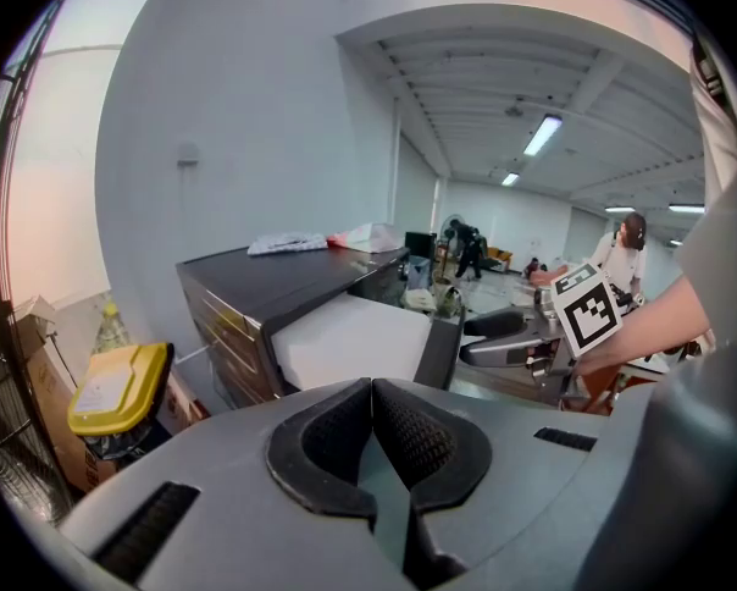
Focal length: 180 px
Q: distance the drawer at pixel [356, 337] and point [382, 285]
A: about 8.5in
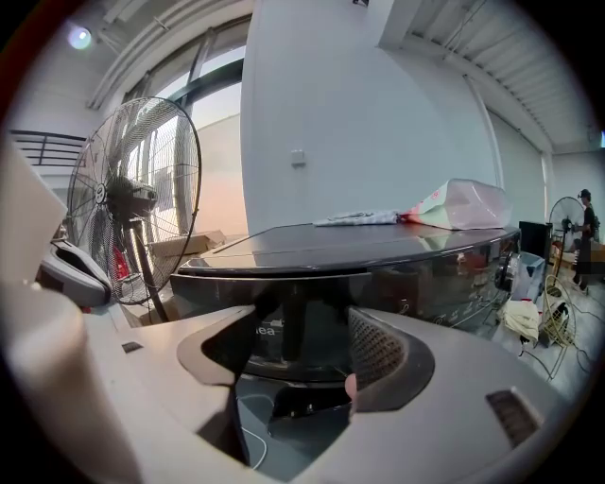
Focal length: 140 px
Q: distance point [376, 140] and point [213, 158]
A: about 58.0in
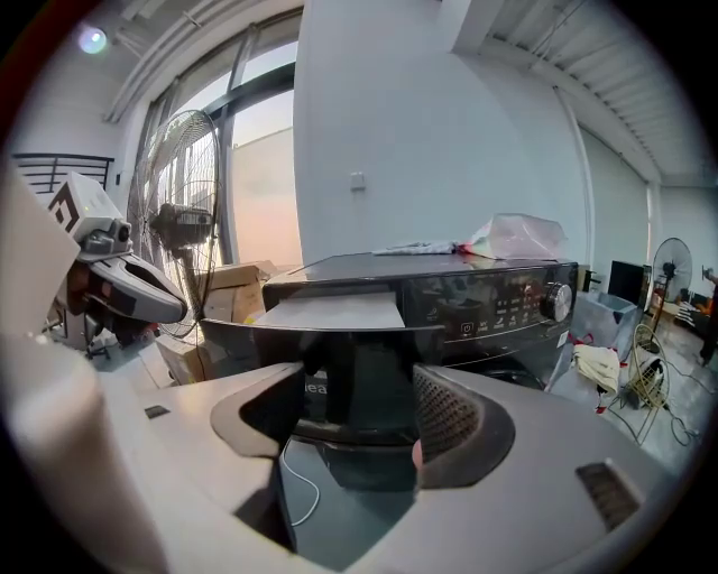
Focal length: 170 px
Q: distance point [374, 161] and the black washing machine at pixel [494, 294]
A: about 37.9in
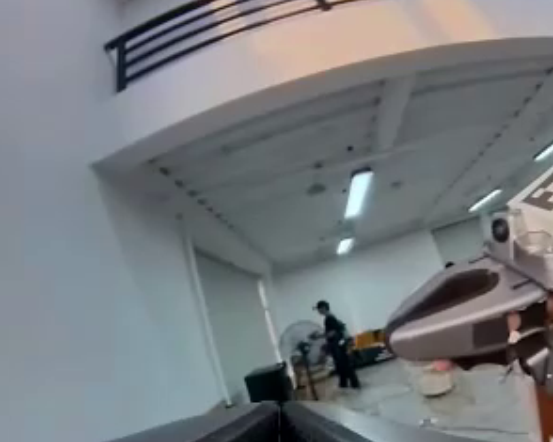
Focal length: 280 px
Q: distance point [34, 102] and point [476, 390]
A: about 181.1in
